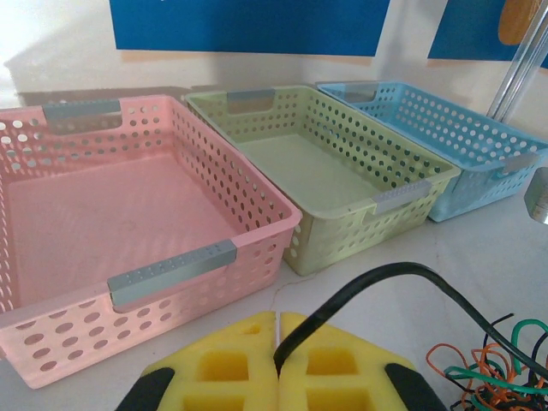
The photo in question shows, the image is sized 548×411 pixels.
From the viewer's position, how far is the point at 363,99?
1.995ft

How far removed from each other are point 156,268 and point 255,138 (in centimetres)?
36.5

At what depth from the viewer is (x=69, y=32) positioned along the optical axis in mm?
402

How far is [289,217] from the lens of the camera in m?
0.26

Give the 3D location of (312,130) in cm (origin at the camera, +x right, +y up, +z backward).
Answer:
(6.1, 12.2, -55.2)

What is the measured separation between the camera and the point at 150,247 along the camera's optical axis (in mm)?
324

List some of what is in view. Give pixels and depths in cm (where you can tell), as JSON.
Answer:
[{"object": "pink basket", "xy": [172, 270], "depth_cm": 20.1}, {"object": "black cable", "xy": [402, 270]}]

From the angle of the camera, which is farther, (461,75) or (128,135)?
(461,75)

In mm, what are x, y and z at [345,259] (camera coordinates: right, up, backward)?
(73, -56, -346)

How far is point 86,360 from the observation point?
0.723 ft

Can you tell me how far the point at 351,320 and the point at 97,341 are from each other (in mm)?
194

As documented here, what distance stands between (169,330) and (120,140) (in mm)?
269

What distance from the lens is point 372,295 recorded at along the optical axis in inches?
12.26

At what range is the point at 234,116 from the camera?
49.3 cm

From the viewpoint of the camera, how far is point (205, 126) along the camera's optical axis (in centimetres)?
37.1

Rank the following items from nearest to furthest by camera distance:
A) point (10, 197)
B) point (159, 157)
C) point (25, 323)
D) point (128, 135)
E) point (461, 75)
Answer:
point (25, 323) < point (10, 197) < point (128, 135) < point (159, 157) < point (461, 75)

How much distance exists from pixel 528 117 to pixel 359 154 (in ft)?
1.78

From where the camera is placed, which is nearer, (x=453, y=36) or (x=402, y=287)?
(x=402, y=287)
